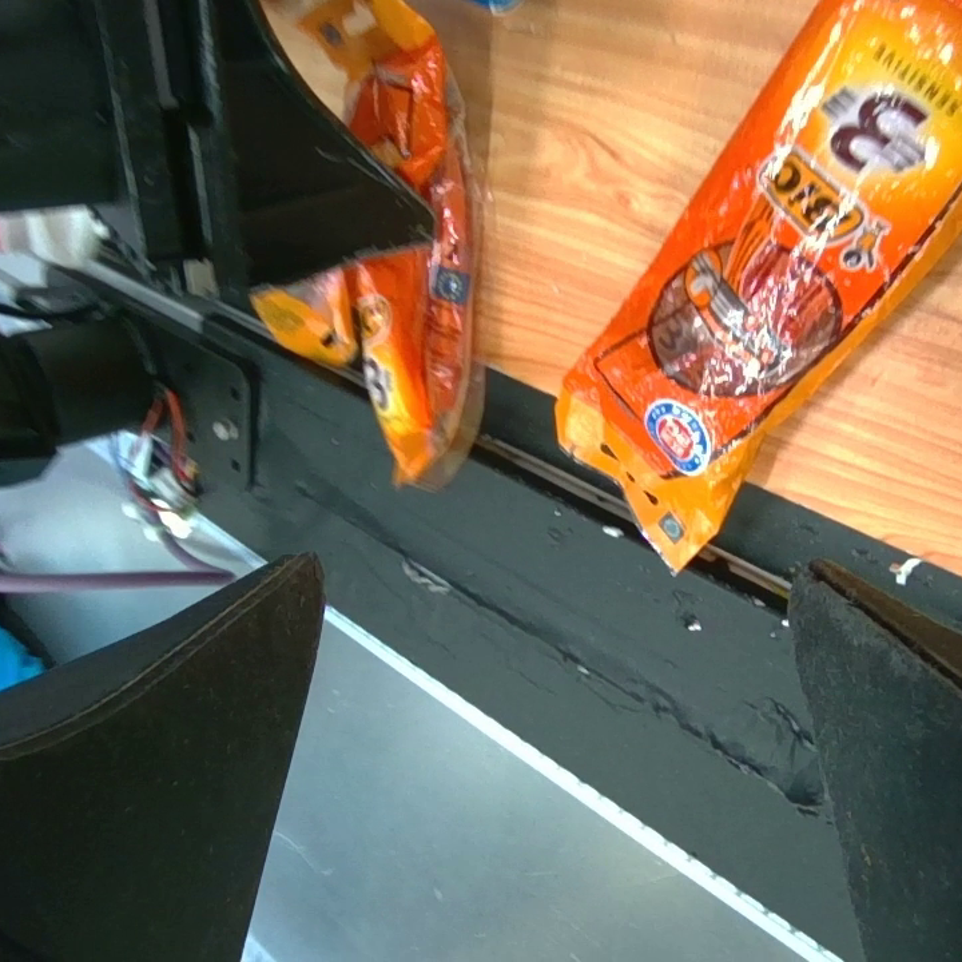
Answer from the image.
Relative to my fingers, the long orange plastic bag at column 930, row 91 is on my right.
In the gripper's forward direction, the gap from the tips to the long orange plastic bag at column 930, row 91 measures 11 cm.
